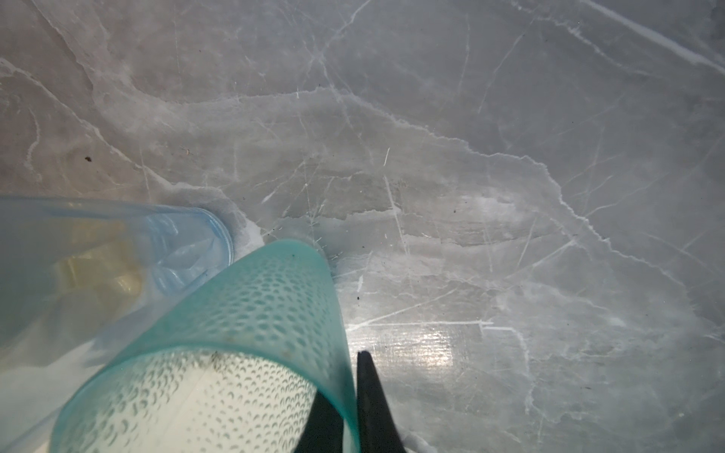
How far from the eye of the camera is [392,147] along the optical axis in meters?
0.169

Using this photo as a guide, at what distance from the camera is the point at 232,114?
175 mm

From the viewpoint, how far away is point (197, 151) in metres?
0.179

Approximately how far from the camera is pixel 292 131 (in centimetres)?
17.3

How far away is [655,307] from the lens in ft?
0.544

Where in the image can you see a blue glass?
(117, 251)

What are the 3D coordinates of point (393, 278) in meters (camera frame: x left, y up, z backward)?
(-0.027, -0.039, -0.177)

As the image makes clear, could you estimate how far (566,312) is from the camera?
0.559 ft

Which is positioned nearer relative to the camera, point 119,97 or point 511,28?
point 511,28

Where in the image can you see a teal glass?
(251, 313)

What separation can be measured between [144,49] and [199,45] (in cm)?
4.1

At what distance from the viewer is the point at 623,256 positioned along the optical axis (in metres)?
0.164

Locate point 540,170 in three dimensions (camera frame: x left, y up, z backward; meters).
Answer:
(-0.120, 0.029, -0.163)

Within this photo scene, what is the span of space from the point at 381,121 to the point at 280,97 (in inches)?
2.73

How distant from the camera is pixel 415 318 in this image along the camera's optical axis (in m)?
0.179

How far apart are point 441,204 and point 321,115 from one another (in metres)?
0.098

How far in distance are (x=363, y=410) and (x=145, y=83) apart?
0.750ft
